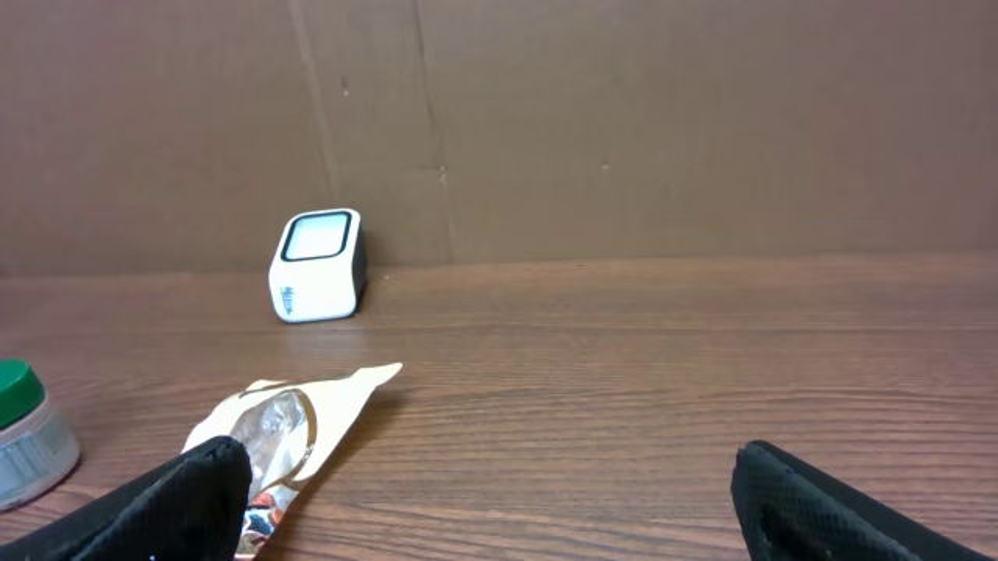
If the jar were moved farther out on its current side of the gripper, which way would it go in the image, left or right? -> left
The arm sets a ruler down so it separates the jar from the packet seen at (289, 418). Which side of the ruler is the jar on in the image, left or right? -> left
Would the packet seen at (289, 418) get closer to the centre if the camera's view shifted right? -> no
